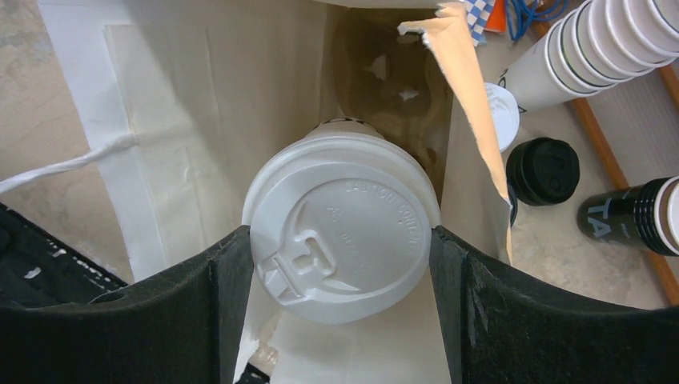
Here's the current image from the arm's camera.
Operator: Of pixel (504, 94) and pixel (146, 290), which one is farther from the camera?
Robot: Pixel (504, 94).
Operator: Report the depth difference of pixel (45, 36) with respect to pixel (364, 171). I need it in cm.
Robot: 23.1 cm.
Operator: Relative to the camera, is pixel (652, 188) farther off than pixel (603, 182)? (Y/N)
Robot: N.
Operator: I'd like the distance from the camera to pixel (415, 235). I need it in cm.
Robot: 14.6 cm.
